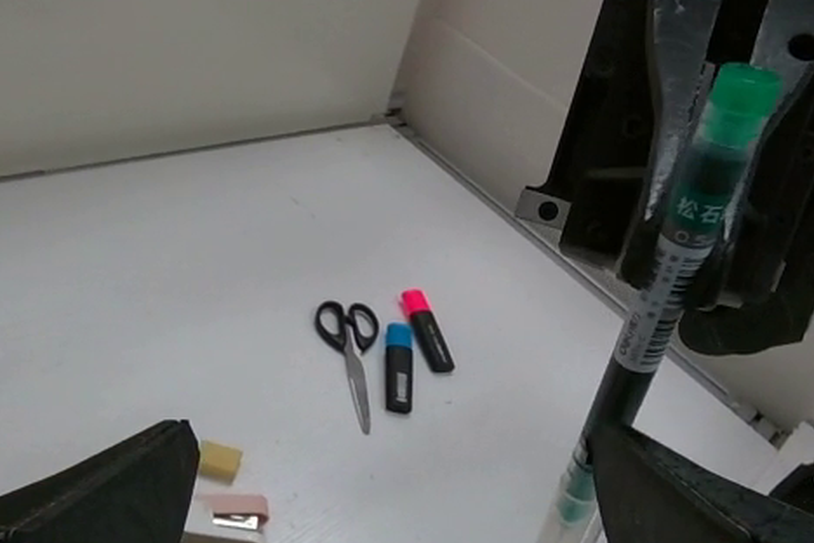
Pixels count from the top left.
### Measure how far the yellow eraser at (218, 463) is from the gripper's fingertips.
0.394 meters

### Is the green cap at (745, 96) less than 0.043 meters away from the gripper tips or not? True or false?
false

